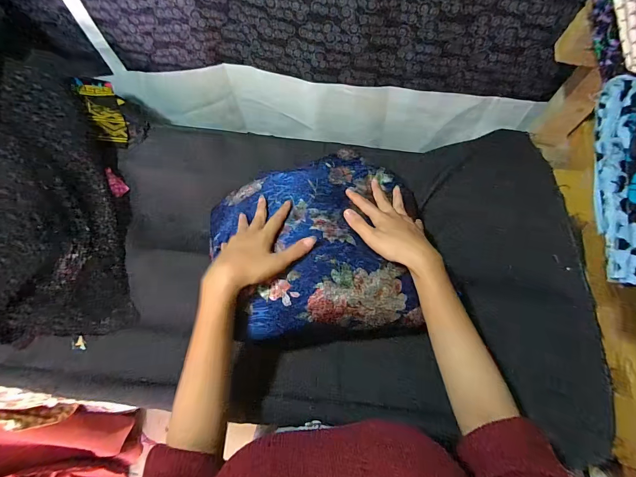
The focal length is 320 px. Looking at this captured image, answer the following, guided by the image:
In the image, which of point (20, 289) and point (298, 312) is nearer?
point (298, 312)

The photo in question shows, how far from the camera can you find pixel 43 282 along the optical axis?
0.454 meters

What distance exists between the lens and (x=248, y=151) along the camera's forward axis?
609 mm

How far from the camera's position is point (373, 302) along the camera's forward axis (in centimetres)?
40.9

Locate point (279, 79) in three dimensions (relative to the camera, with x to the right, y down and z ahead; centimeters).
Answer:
(-9.0, -37.6, 76.0)

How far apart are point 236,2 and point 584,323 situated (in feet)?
2.548

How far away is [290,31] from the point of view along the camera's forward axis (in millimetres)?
601

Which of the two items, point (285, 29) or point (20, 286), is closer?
point (20, 286)

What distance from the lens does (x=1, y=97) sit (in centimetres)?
47.2

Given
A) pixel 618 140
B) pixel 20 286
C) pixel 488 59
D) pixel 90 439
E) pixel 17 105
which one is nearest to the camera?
pixel 618 140

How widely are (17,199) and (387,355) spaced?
563mm

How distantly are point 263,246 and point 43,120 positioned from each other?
413 mm

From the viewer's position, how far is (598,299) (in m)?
0.490

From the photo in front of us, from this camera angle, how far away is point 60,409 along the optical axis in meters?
0.700

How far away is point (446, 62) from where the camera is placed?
0.608m

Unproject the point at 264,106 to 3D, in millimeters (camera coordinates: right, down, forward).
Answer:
(-137, -340, 830)

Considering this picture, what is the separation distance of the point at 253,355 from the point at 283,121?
24.00 inches

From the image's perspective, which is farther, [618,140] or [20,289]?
[20,289]

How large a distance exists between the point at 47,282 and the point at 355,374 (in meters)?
0.455

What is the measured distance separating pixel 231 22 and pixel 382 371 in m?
0.675

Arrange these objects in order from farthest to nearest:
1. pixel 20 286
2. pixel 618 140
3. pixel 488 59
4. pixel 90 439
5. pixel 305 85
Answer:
1. pixel 90 439
2. pixel 305 85
3. pixel 488 59
4. pixel 20 286
5. pixel 618 140

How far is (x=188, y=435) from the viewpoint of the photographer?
33.0 cm

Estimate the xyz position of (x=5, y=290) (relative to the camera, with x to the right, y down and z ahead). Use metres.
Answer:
(-0.416, 0.069, 0.430)
